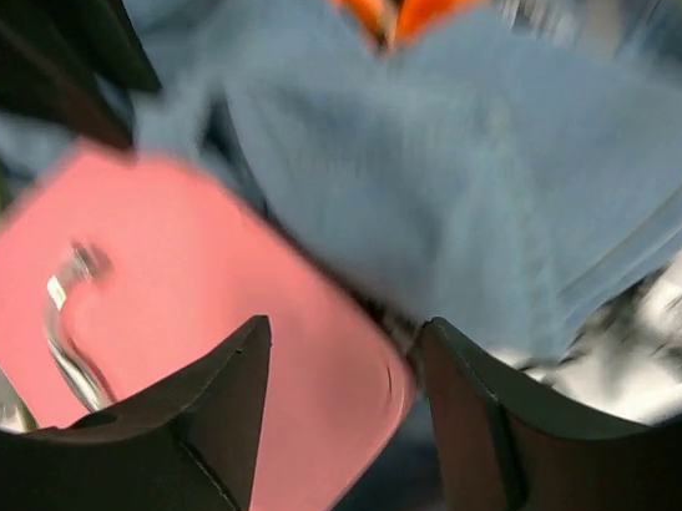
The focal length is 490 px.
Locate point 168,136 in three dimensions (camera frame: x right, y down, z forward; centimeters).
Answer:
(-7.7, -5.3, 22.2)

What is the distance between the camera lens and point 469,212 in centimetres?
20.4

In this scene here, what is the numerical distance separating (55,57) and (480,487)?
0.662ft

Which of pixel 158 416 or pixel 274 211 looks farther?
pixel 274 211

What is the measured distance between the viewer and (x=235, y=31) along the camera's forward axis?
26.9cm

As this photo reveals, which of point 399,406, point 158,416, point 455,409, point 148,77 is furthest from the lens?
point 148,77

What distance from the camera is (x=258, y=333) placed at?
0.13 meters

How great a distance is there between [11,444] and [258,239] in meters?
0.16

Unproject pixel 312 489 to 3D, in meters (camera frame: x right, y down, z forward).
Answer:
(-0.011, 0.089, 0.186)

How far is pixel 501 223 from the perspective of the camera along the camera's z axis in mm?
203

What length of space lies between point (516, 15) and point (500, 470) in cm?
24.1

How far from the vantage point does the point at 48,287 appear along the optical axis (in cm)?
21.8

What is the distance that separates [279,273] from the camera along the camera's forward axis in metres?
0.20

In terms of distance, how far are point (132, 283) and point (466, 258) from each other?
141 mm

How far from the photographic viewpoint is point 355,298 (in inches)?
8.43

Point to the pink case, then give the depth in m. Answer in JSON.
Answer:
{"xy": [198, 273], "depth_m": 0.204}

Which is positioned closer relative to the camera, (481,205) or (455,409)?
(455,409)

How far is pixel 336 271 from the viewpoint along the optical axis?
0.21m
